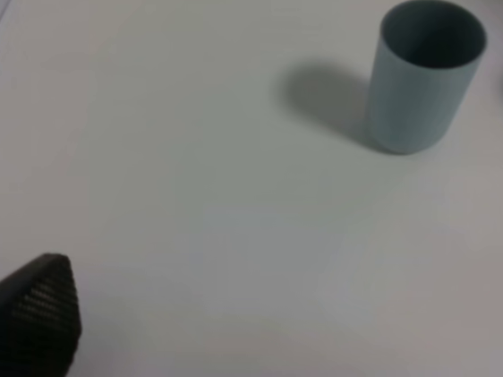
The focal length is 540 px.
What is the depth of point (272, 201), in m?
0.396
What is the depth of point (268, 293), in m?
0.352
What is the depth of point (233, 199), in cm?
39.7
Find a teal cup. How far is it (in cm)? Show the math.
Location: (432, 43)
Endpoints: (411, 152), (440, 0)
Span in pixels = sqrt((440 - 411)^2 + (152 - 0)^2) = 155 px
Actual span: about 11.2 cm
Distance = focal length * actual span / span in pixels = 540 * 11.2 / 155 = 39.0 cm
